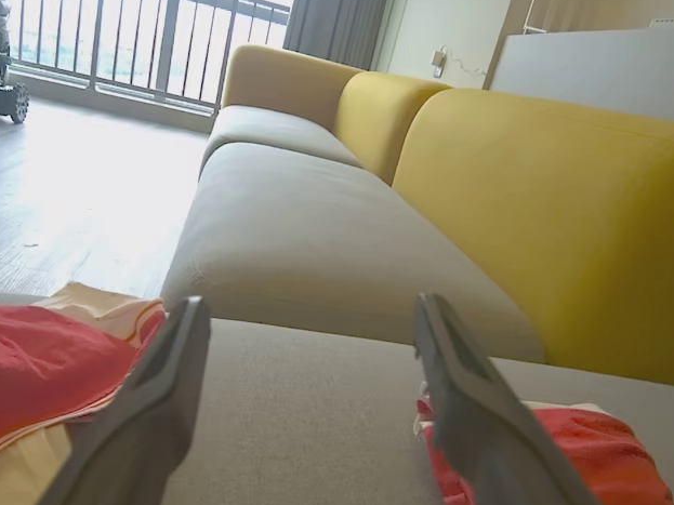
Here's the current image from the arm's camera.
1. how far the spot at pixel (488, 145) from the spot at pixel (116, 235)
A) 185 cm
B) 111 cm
B
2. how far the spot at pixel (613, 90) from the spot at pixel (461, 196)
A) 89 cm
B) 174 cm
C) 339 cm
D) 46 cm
D
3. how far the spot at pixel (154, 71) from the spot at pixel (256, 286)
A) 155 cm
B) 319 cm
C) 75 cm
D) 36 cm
B
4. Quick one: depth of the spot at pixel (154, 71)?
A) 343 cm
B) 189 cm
A
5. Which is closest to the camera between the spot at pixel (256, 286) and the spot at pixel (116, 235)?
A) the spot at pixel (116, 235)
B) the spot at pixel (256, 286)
B
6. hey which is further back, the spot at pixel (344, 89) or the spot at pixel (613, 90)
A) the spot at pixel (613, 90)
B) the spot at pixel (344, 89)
B
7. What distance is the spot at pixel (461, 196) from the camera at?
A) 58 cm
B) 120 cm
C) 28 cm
B
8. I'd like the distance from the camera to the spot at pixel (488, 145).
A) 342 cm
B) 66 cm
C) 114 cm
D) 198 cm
C
